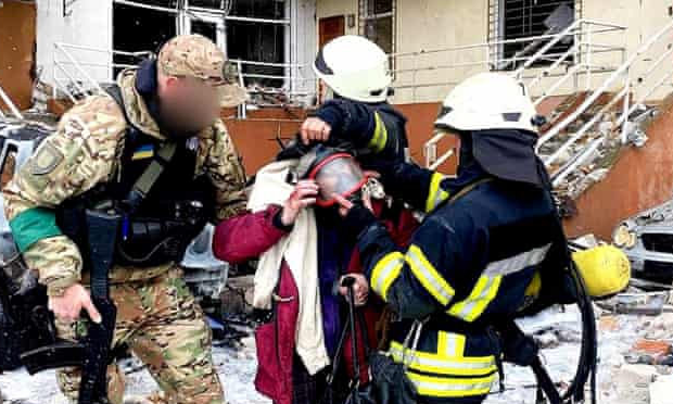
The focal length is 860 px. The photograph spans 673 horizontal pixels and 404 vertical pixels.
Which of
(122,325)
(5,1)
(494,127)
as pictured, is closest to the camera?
(494,127)

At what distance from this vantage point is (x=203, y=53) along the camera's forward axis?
2.82 m

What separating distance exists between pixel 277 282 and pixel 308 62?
16.2 m

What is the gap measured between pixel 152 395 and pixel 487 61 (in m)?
11.1

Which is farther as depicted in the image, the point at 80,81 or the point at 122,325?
the point at 80,81

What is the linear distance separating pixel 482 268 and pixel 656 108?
8.48 metres

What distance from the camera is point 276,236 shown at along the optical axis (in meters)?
2.86

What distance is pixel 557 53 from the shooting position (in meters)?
14.1

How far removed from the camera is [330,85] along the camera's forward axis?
2952mm

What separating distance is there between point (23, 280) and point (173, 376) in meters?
2.52

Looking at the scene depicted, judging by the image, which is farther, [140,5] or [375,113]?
[140,5]

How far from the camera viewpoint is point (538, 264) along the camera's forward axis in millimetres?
2686

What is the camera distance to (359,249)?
8.60 feet

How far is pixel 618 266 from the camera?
282 cm

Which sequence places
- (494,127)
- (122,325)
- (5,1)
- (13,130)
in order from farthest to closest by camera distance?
(5,1) → (13,130) → (122,325) → (494,127)

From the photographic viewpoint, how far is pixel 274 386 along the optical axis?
2895 millimetres

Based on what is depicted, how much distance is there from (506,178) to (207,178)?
1.25 metres

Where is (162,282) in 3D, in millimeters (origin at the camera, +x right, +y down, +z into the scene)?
(-634, 294, 3173)

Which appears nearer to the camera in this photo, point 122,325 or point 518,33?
point 122,325

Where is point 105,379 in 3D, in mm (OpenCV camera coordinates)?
(-783, 603, 2971)

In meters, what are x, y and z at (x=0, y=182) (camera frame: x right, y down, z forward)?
(-2.13, -0.12, 5.55)

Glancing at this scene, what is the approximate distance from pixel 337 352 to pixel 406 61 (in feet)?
46.1

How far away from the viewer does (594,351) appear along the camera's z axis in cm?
277
